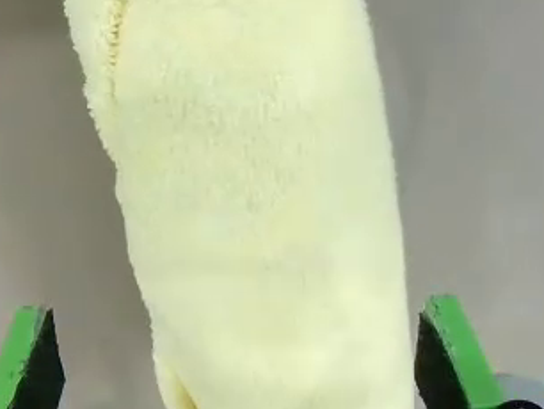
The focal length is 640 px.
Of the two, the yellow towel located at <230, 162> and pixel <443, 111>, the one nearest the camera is the yellow towel located at <230, 162>.
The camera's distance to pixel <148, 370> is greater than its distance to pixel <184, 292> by 67 millimetres.
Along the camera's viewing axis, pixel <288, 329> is 160 millimetres out.
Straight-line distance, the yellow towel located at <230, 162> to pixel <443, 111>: 118 millimetres.
